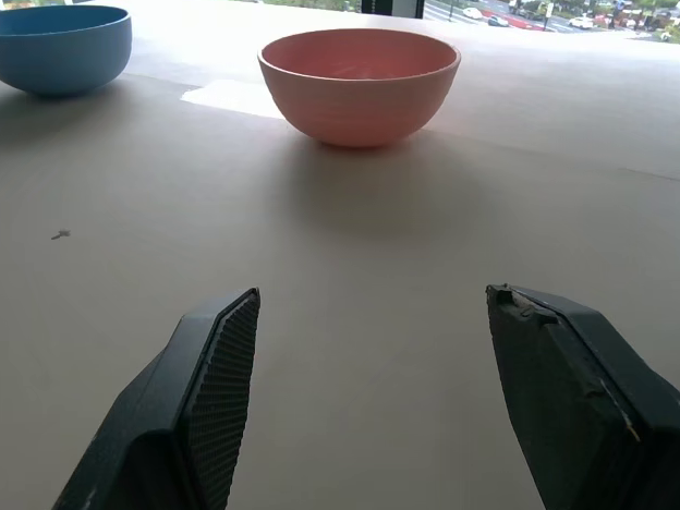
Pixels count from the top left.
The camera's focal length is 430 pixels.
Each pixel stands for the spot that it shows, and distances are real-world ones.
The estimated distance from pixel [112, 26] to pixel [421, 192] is 30 cm.
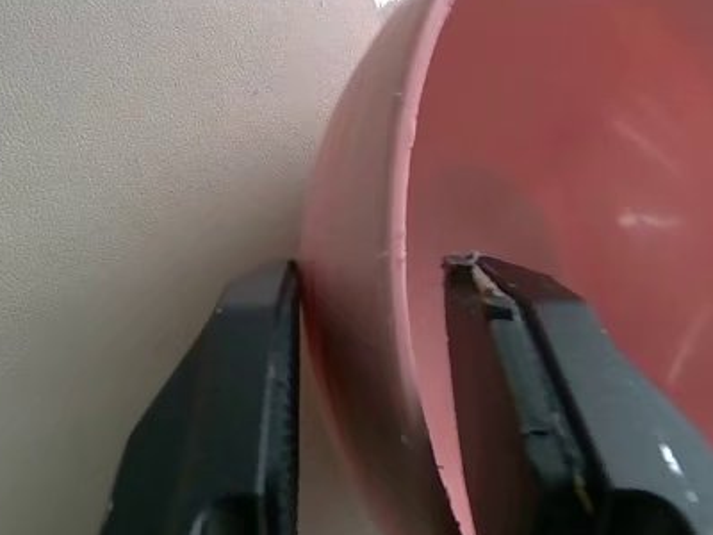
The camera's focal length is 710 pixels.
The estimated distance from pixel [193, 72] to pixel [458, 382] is 8 cm.
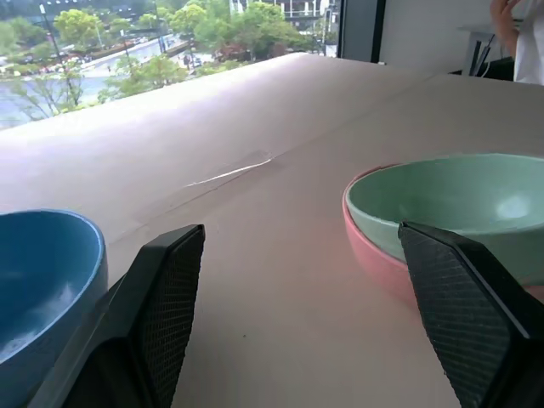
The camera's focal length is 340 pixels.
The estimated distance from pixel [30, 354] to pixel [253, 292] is 13 cm.
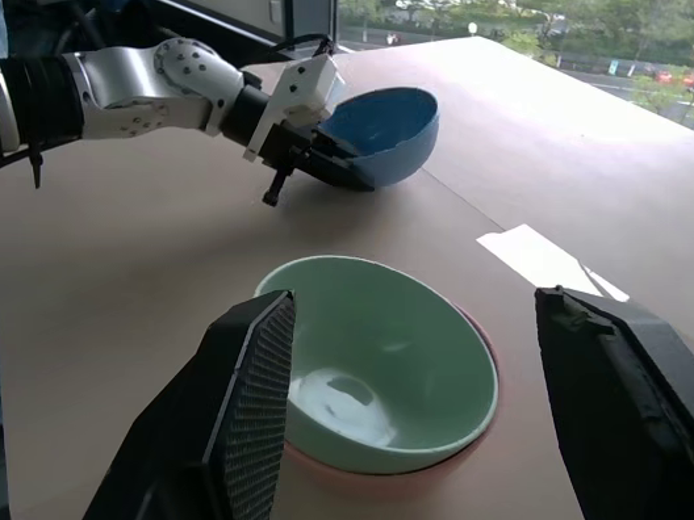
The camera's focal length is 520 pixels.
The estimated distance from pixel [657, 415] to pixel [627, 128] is 72 cm.
